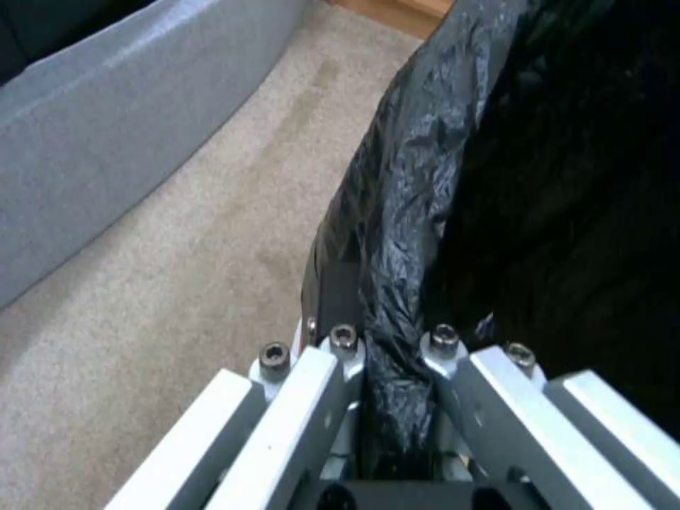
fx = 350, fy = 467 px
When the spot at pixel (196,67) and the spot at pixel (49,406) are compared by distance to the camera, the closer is the spot at pixel (49,406).
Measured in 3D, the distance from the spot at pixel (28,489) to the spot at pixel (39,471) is 13 millimetres.
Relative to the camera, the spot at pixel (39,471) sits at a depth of 361 millimetres.
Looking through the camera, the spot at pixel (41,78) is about 381 millimetres away.
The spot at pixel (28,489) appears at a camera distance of 353 millimetres.
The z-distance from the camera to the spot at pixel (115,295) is 458 millimetres.
